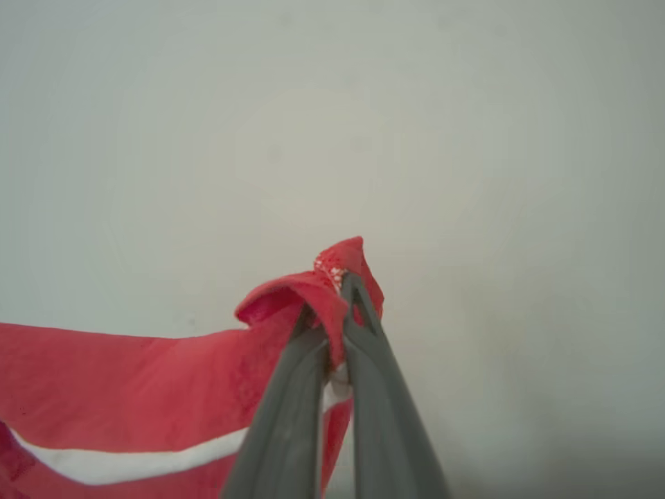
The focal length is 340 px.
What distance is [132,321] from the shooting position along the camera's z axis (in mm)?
512

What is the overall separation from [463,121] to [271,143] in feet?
0.75

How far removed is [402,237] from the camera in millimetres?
336

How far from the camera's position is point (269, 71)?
0.42m

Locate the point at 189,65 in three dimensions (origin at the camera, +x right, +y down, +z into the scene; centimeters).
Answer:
(-18.8, -24.2, 44.9)

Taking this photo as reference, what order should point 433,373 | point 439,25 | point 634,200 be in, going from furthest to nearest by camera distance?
1. point 433,373
2. point 439,25
3. point 634,200

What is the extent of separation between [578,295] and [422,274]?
6.06 inches

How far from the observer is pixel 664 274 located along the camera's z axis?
0.932 ft

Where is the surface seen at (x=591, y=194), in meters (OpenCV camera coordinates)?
(0.222, -0.047, 0.278)

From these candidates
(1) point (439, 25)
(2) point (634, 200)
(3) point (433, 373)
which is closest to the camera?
(2) point (634, 200)

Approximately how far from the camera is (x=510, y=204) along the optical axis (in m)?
0.31

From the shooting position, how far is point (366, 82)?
1.274 feet

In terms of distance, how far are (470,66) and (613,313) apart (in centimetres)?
29.1

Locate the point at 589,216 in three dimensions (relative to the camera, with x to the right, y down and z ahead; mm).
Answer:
(224, -29, 284)

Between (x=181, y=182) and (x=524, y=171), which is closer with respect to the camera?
(x=524, y=171)

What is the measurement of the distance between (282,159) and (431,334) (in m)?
0.28

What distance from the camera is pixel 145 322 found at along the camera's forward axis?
1.644ft

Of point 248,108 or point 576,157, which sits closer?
point 576,157

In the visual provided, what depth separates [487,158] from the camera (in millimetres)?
324

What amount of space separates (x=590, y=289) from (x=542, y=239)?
0.245 ft

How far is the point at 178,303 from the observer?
469 millimetres

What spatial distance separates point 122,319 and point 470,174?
520 millimetres

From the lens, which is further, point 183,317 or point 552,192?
point 183,317
